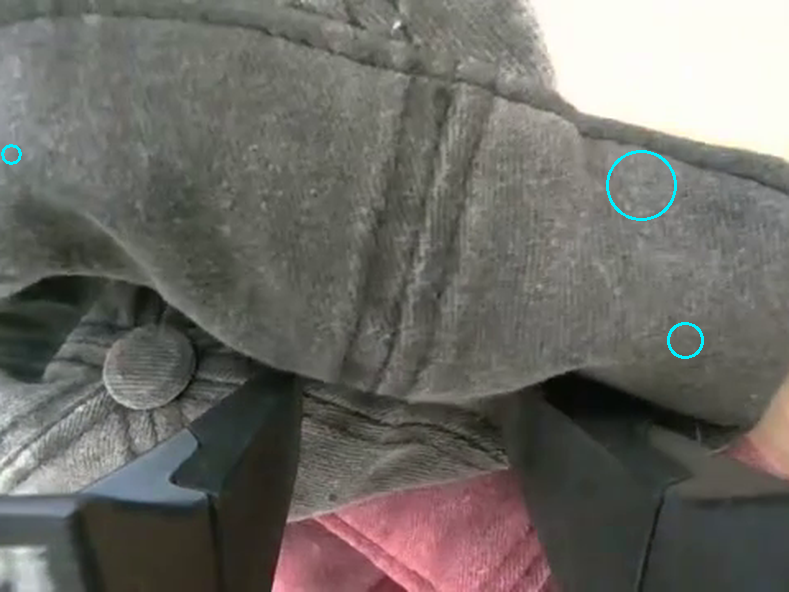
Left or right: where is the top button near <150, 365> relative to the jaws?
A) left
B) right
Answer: A
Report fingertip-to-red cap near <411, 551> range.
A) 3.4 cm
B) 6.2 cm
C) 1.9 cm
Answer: A
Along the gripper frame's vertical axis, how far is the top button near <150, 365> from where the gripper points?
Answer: 0.7 cm up.
